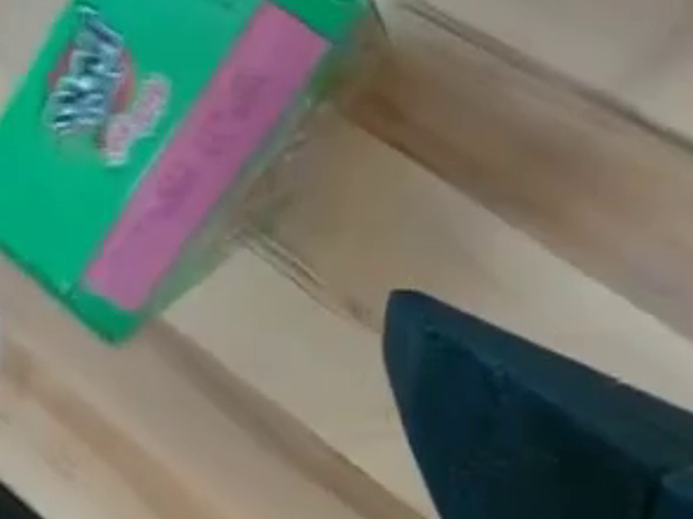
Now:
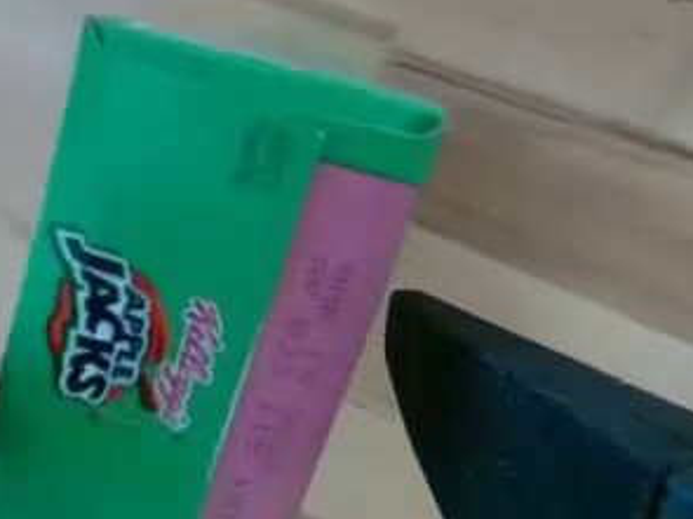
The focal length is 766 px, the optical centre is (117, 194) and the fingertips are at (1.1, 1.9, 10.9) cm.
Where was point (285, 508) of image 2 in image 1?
[169, 246]
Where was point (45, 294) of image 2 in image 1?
[53, 58]
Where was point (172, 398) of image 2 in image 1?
[118, 140]
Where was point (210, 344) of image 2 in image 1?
[155, 108]
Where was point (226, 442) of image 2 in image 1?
[143, 183]
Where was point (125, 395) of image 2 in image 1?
[86, 132]
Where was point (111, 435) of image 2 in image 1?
[67, 159]
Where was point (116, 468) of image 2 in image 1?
[63, 183]
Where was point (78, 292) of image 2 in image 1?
[77, 51]
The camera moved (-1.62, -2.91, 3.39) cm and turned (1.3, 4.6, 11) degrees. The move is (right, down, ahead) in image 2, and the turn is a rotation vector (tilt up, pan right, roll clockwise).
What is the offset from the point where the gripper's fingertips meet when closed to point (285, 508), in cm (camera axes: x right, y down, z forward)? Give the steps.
Same point in image 1: (169, 246)
Lens distortion: small
With the camera's turn undone = (169, 246) rotated by (-1.3, -4.6, -11) degrees = (118, 258)
Disparity in y = 258 − 508 = -250 px
Pixels from centre = 258 − 194 = 64 px
Depth = (focal length × move down − pixels from centre × move ahead) / disparity = (766 × (-2.91) − 64 × 3.39) / (-250) = (-2229.06 − 216.96) / (-250) = -2446.02 / (-250) = 9.8 cm
Right of the camera = (x − centre x) × depth / focal length = (285 − 117) × 9.8 / 766 = 2.1 cm
Down from the camera = (y − centre y) × depth / focal length = (508 − 194) × 9.8 / 766 = 4.0 cm
From the fingertips = (right, down, depth) − fingertips = (2.1, 4.0, 9.8) − (1.1, 1.9, 10.9) = (1.0, 2.1, -1.1) cm
Is that point where the fingertips would close? maybe
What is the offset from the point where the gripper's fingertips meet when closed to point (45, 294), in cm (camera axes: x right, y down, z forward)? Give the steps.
Same point in image 1: (53, 58)
Lens distortion: small
With the camera's turn undone = (53, 58) rotated by (-1.3, -4.6, -11) degrees = (-32, 95)
Disparity in y = 95 − 294 = -199 px
Pixels from centre = 95 − 194 = -99 px
Depth = (focal length × move down − pixels from centre × move ahead) / disparity = (766 × (-2.91) − (-99) × 3.39) / (-199) = (-2229.06 − (-335.61)) / (-199) = -1893.45 / (-199) = 9.5 cm
Right of the camera = (x − centre x) × depth / focal length = (45 − 117) × 9.5 / 766 = -0.9 cm
Down from the camera = (y − centre y) × depth / focal length = (294 − 194) × 9.5 / 766 = 1.2 cm
From the fingertips = (right, down, depth) − fingertips = (-0.9, 1.2, 9.5) − (1.1, 1.9, 10.9) = (-2.0, -0.7, -1.4) cm
Is that point where the fingertips would close? maybe
